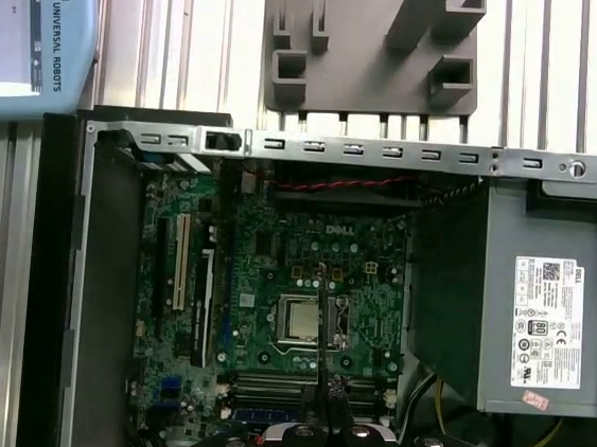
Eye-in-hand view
Which is at a greater distance from the camera, the point at (455, 34) or the power supply @ (538, 317)? the point at (455, 34)
Please report the distance between the lens and the processor @ (301, 319). Roughly is fine. 15 inches
Depth estimate for the point at (510, 12), please. Roughly is fine. 17 inches
